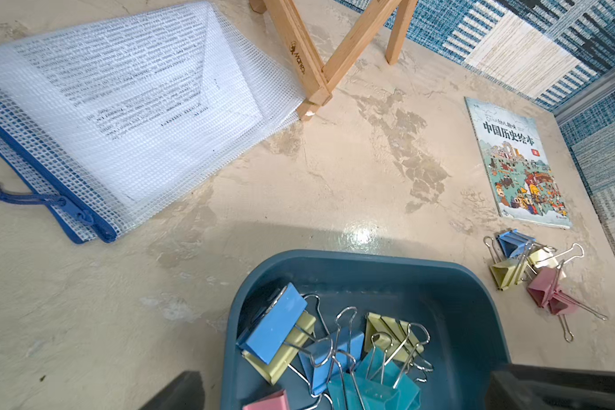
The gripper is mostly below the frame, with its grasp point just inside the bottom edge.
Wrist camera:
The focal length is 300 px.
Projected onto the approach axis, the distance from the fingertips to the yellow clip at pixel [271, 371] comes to 7.5 cm.
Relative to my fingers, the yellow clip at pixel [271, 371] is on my left.
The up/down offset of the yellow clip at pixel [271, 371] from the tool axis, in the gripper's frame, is 9.3 cm down.
